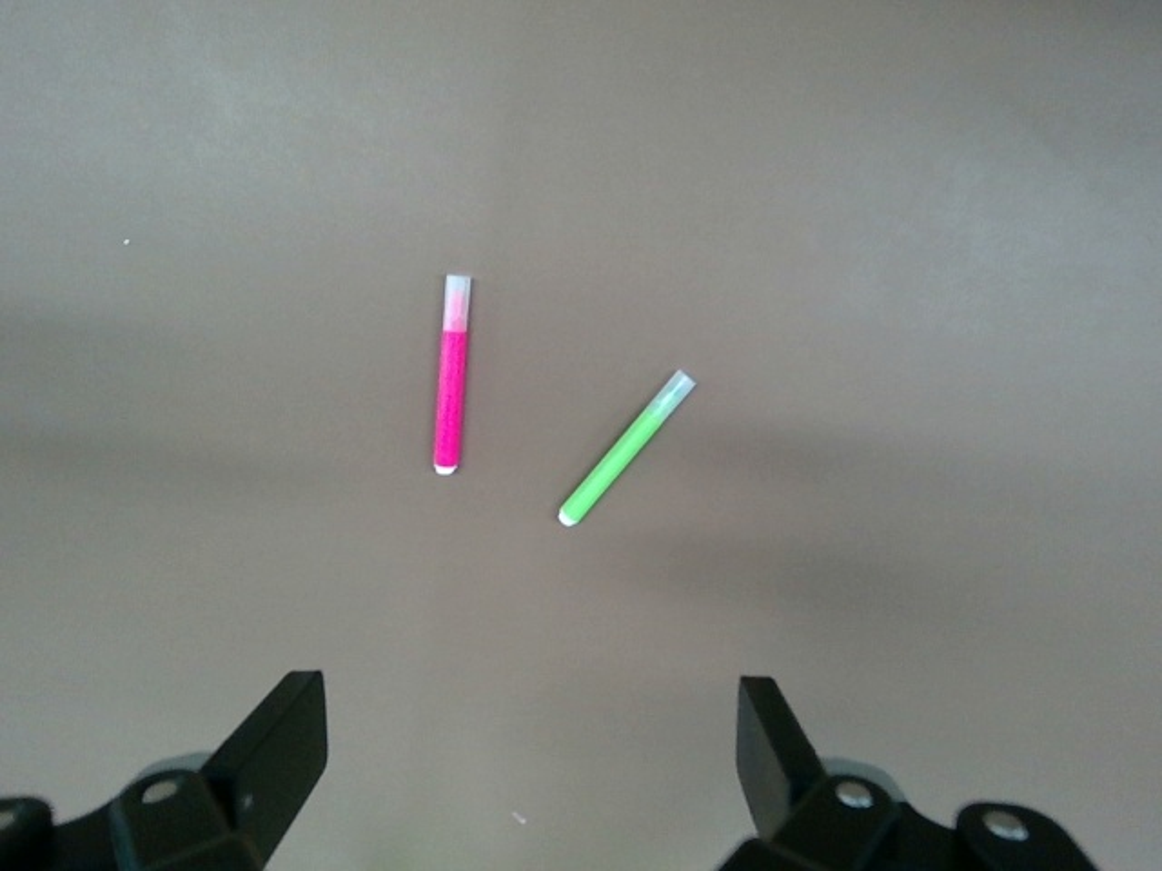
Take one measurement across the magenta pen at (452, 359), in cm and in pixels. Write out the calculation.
True span ≈ 13.2 cm
Edges: (445, 474), (458, 275)
Span in the image = √((458 − 445)² + (474 − 275)²) = 199 px
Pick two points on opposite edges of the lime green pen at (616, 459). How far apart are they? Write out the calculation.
True span ≈ 13.4 cm
Edges: (562, 524), (687, 375)
Span in the image = √((687 − 562)² + (524 − 375)²) = 194 px
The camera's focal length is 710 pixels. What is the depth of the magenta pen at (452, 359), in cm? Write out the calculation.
Depth = focal length × true span / span in the image = 710 × 13.2 / 199 = 47.1 cm
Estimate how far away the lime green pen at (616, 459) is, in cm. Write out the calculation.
Depth = focal length × true span / span in the image = 710 × 13.4 / 194 = 49.0 cm
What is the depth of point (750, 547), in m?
0.511
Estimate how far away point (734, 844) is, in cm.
57.9
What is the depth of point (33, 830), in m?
0.099
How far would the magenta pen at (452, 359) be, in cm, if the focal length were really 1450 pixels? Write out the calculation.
Depth = focal length × true span / span in the image = 1450 × 13.2 / 199 = 96.2 cm
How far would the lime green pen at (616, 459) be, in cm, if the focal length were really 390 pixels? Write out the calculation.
Depth = focal length × true span / span in the image = 390 × 13.4 / 194 = 26.9 cm
